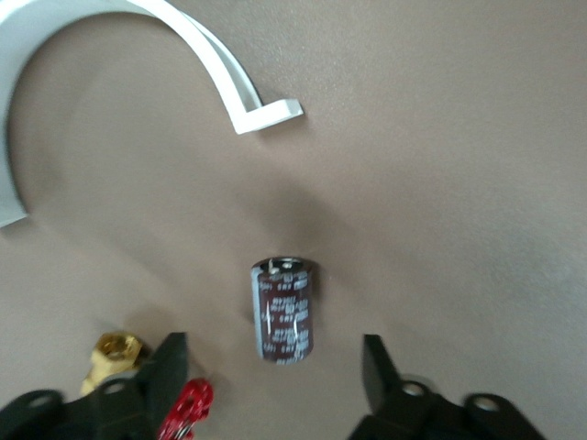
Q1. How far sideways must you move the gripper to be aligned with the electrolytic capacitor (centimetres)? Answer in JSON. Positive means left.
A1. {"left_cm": -0.5}

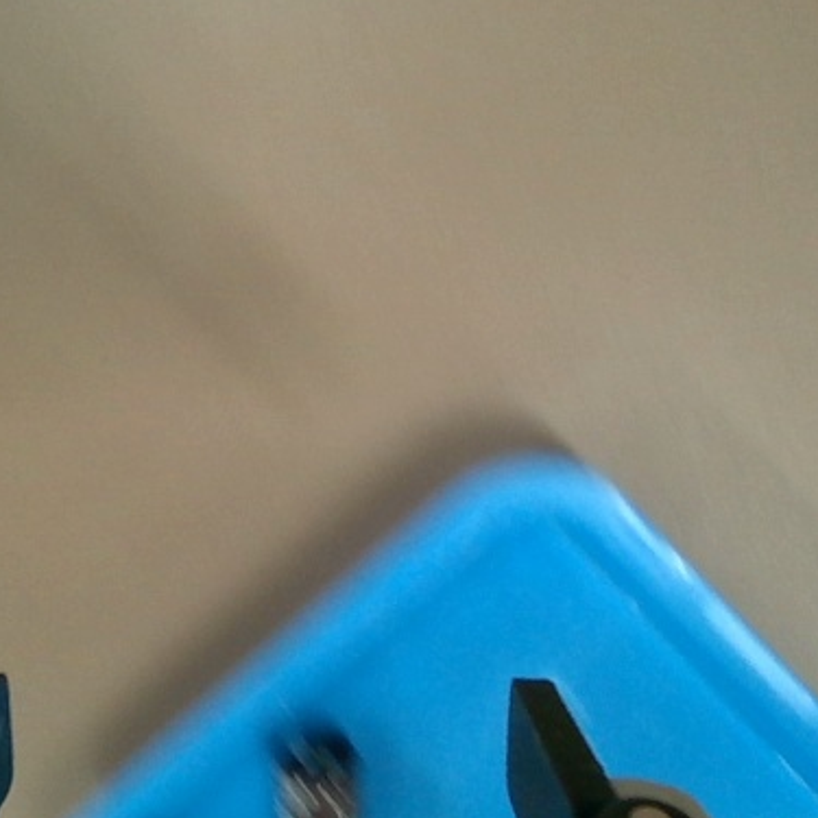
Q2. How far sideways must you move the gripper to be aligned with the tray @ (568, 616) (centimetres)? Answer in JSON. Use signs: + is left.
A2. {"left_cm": -9.9}

